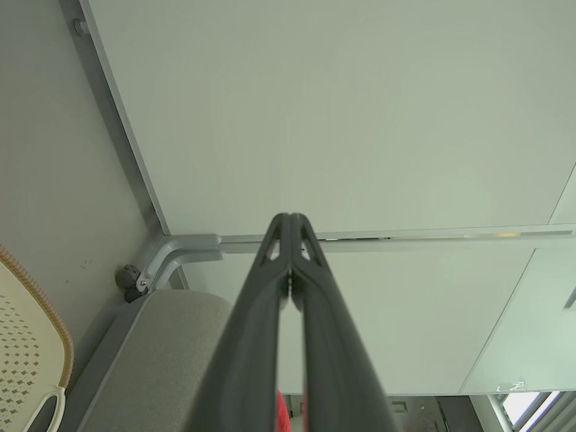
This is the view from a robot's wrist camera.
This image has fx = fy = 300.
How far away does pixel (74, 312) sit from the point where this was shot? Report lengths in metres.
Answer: Somewhere near 0.626 m.
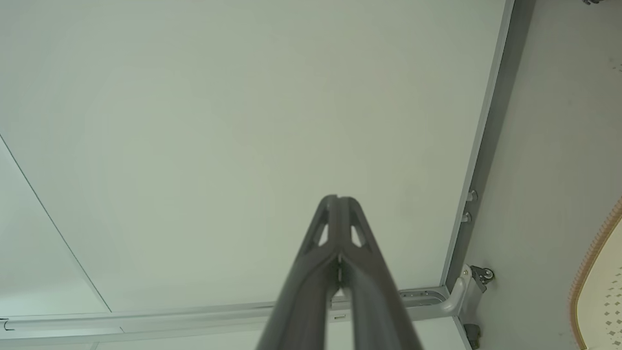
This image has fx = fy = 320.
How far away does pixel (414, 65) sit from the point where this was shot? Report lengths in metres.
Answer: Somewhere near 0.709 m.
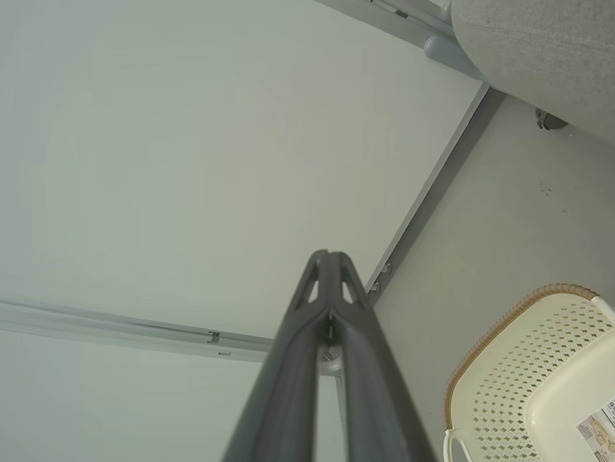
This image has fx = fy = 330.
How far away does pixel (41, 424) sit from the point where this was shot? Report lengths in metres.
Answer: Somewhere near 0.752 m.
